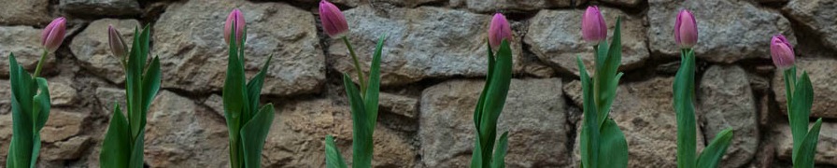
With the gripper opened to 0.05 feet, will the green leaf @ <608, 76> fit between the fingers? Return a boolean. false
